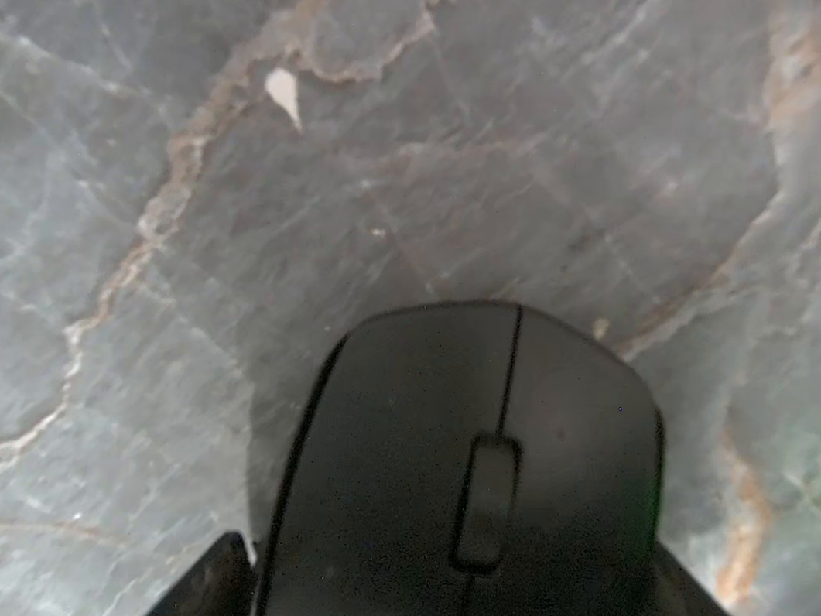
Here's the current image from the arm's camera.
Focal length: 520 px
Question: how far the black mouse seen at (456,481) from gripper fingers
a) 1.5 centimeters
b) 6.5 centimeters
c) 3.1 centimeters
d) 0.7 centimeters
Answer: c)

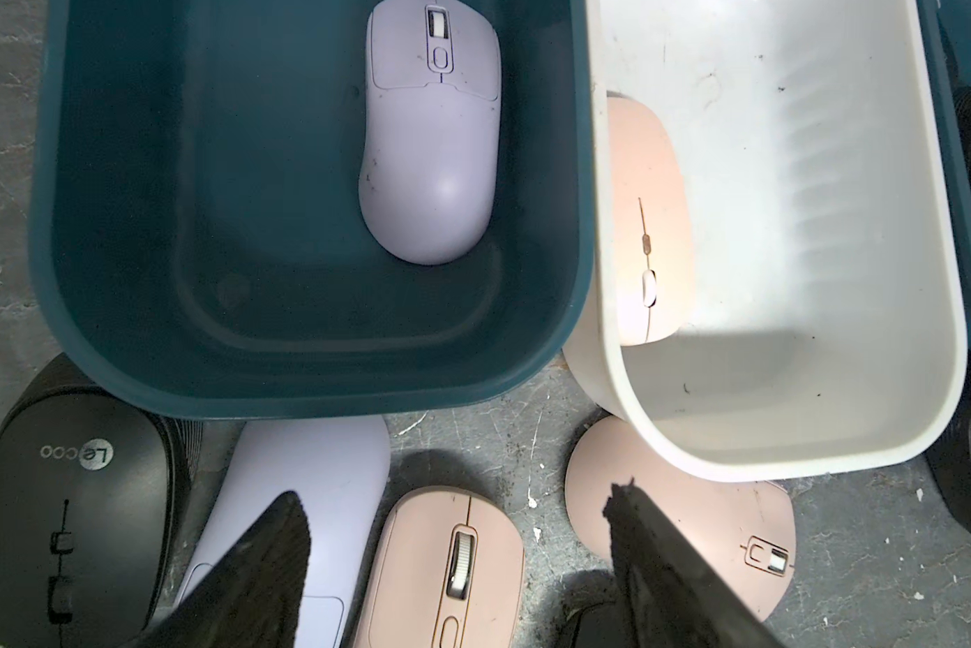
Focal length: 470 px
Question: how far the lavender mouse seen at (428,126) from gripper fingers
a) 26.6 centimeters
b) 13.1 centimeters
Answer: b)

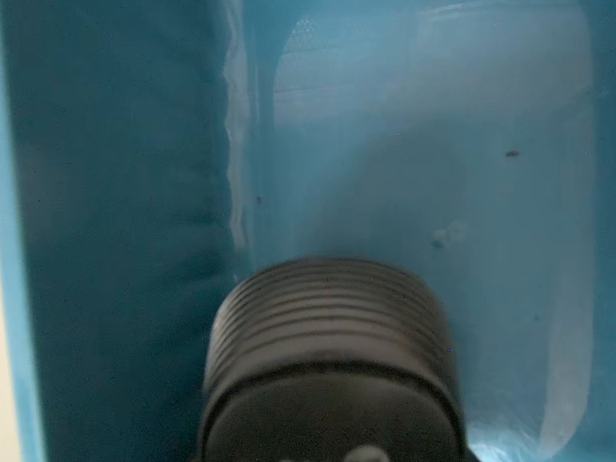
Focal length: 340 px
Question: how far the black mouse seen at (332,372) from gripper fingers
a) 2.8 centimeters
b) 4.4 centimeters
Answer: b)

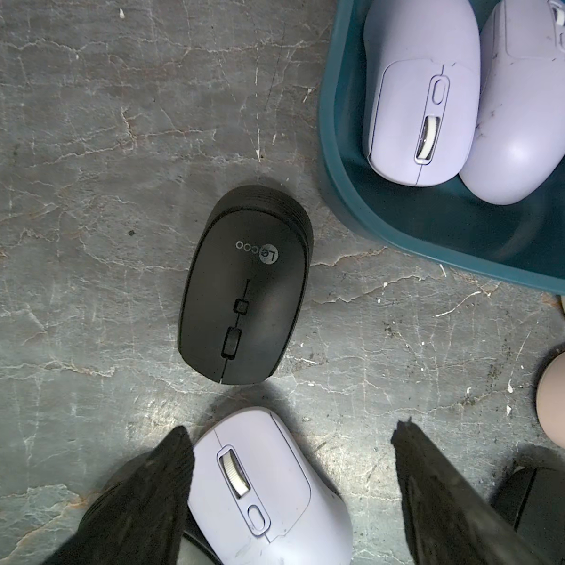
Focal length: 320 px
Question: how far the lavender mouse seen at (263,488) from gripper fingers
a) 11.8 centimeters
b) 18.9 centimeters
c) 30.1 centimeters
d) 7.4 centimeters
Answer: d)

